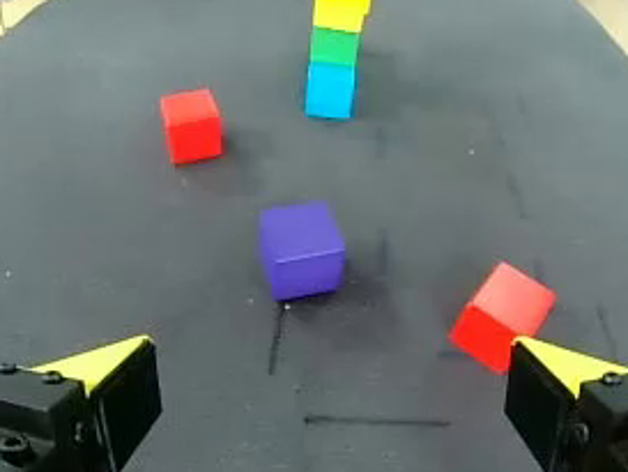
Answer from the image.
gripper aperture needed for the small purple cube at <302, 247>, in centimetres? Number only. 3.4
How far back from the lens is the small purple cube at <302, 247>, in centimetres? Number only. 19.7
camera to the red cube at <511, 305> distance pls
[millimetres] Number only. 183
